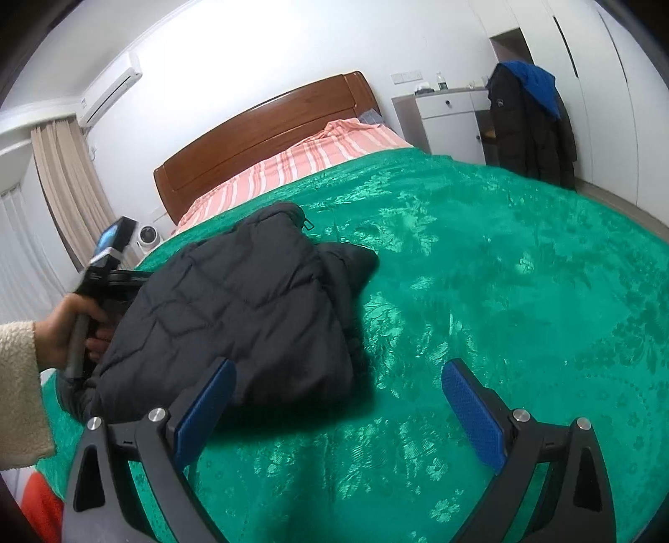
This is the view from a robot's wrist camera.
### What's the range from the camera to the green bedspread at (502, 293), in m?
0.172 m.

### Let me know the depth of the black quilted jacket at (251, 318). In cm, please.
15.7 cm.

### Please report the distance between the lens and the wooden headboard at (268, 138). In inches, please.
63.9 in.

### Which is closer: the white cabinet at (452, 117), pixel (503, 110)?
Pixel (503, 110).

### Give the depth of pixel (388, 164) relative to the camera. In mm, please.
625 mm.

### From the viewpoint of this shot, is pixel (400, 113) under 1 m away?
No.

